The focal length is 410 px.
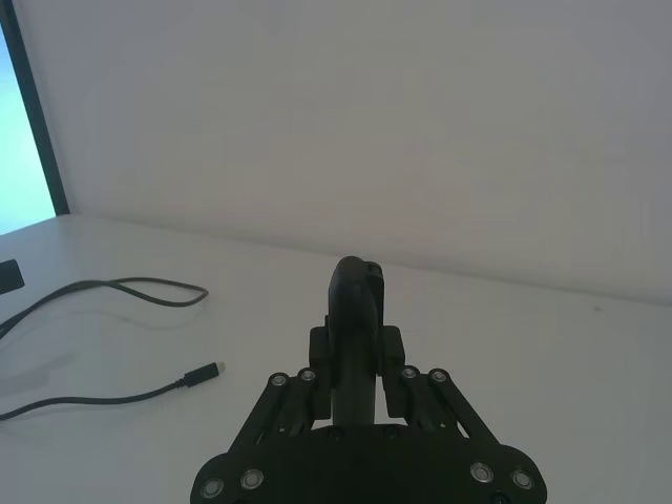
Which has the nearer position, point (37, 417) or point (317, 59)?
point (37, 417)

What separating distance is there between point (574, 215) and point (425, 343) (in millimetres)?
277

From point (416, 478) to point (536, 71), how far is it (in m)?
0.518

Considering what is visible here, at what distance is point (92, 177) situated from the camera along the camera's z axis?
2.532 feet

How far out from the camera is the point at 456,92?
52.5 cm

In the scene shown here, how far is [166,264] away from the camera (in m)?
0.606

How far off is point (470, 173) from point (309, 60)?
0.272m

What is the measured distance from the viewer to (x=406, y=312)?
521 millimetres

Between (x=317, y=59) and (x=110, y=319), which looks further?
(x=317, y=59)

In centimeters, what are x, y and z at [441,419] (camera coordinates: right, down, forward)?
(3.3, 5.3, 12.9)

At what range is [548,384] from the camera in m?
0.400

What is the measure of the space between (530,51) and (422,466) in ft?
1.694

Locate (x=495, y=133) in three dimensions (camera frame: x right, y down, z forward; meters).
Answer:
(0.204, -0.153, 0.532)

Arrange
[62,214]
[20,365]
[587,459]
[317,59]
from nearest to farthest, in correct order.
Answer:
[587,459] → [20,365] → [317,59] → [62,214]

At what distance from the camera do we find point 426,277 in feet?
1.966

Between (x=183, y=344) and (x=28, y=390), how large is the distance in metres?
0.143

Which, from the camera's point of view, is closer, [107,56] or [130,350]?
[130,350]

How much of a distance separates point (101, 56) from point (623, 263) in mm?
843

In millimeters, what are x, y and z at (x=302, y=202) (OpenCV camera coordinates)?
(-56, -80, 664)

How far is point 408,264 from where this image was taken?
2.116 feet

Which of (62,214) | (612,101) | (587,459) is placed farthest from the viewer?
(62,214)

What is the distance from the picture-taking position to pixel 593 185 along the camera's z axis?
1.712 feet

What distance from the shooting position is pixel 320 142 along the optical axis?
614 mm
